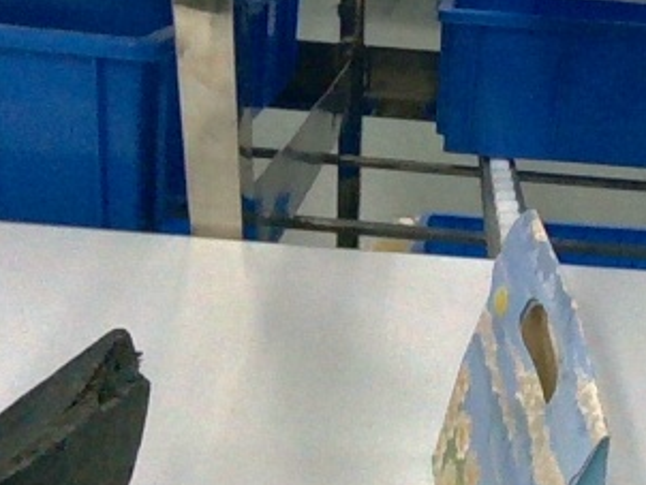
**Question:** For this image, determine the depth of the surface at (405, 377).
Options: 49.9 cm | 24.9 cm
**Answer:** 49.9 cm

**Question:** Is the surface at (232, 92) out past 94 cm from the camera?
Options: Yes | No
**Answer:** No

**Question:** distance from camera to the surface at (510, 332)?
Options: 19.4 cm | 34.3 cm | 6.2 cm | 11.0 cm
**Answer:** 34.3 cm

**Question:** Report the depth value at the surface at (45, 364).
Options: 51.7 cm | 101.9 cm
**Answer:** 51.7 cm

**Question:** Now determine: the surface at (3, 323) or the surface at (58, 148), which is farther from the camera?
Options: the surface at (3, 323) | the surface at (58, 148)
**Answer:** the surface at (58, 148)

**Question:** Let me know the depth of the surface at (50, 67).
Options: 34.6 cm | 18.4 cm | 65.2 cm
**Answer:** 65.2 cm

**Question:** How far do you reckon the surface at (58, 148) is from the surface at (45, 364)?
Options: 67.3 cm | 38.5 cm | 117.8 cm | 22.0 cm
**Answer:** 22.0 cm

